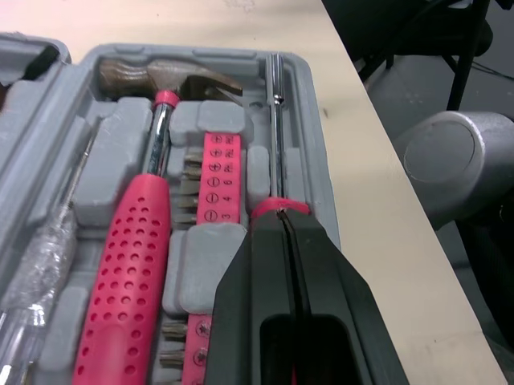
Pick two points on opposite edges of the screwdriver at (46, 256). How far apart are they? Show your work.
Real size ~ 1.6 cm
Edge pixels: (26, 249), (71, 265)
Apparent size = sqrt((71 - 26)**2 + (265 - 249)**2) = 48 px
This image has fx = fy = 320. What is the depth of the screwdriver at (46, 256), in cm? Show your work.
Depth = focal length * real size / apparent size = 320 * 1.6 / 48 = 10.7 cm
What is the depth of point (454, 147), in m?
0.242
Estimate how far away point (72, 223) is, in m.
0.116
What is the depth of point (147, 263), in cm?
10.4
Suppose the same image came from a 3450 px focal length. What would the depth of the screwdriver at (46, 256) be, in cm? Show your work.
Depth = focal length * real size / apparent size = 3450 * 1.6 / 48 = 115.0 cm
